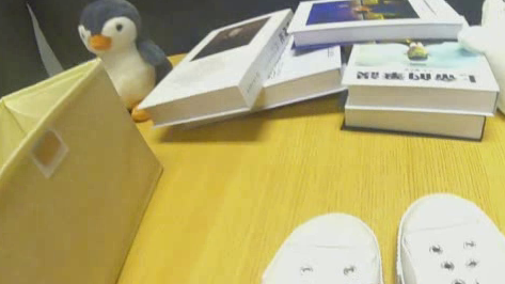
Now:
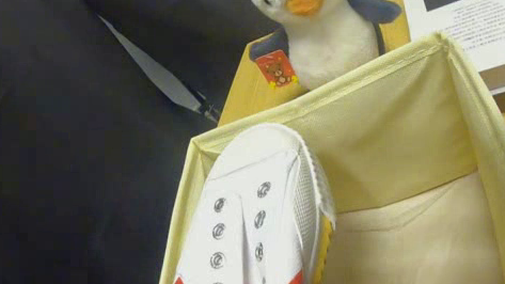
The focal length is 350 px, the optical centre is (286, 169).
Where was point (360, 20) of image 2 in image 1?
[139, 60]
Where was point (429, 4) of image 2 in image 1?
[197, 56]
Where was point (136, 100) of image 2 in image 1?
hidden
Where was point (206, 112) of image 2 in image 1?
hidden
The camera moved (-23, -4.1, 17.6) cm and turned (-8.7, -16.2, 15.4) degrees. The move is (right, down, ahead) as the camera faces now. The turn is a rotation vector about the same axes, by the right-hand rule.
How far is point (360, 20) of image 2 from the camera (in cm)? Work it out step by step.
Same point in image 1: (139, 60)
Lens distortion: too large to triangulate
Depth by eye ≈ 34.8 cm
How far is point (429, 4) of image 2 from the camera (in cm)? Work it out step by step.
Same point in image 1: (197, 56)
Lens distortion: too large to triangulate
Depth by eye ≈ 34.3 cm
